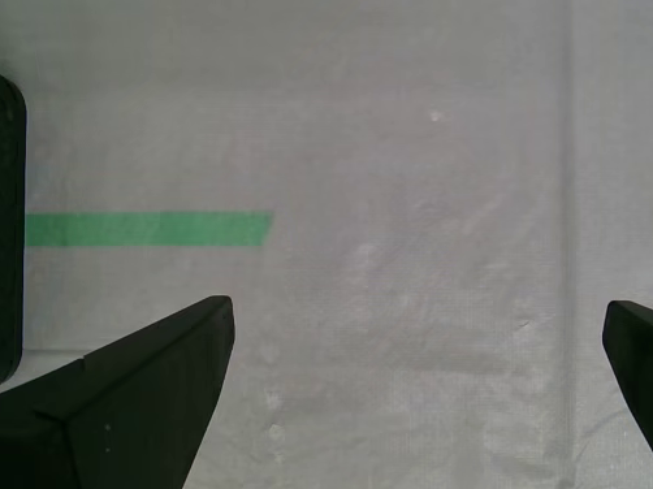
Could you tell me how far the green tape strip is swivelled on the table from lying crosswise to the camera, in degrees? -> 0°
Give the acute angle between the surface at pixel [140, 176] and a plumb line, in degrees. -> 90°
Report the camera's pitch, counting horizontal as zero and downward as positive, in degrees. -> 82°
